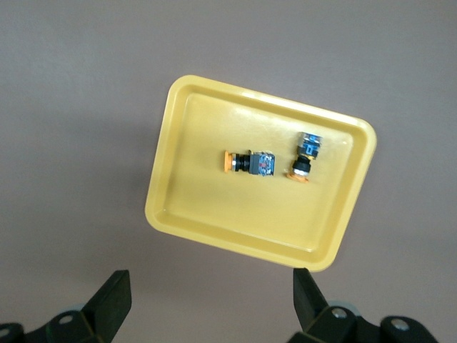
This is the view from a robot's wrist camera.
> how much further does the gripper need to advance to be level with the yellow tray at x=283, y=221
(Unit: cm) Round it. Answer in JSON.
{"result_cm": 31}
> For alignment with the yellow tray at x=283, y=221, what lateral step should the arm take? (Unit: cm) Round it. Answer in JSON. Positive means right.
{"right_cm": 11}
